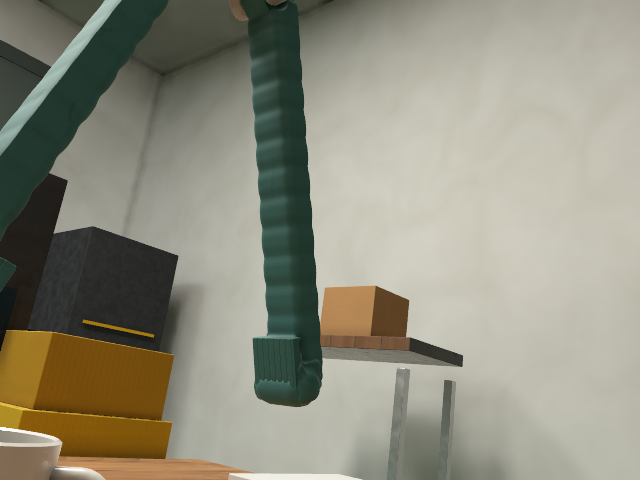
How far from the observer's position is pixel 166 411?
335.0 centimetres

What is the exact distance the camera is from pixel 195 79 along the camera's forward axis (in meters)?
4.292

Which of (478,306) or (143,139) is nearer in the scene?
(478,306)

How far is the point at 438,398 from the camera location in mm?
2306

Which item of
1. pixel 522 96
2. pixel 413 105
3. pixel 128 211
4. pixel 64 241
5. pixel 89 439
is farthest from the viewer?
pixel 128 211

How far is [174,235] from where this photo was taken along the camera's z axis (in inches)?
151.42

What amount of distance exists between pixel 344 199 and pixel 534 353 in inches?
48.96

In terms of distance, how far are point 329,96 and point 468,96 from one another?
89.8 cm

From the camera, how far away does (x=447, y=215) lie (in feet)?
8.328

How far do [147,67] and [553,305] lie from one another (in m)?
3.655

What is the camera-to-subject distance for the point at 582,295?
6.808 feet

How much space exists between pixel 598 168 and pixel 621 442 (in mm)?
984

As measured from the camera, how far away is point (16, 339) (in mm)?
1067

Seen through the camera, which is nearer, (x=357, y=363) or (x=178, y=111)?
(x=357, y=363)

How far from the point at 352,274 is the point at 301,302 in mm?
2408

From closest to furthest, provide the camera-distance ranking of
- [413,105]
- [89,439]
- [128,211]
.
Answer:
[89,439], [413,105], [128,211]

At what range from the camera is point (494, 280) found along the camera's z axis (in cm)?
230.7

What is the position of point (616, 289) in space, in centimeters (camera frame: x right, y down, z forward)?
(103.9, 17.3, 200.9)

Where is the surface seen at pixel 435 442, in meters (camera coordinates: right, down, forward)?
(0.455, 0.798, 2.259)

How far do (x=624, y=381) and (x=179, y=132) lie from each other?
3325 mm

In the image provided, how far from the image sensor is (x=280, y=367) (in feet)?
1.223

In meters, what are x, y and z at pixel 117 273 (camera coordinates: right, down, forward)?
(-1.074, 0.178, 3.040)

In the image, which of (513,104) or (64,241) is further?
(64,241)
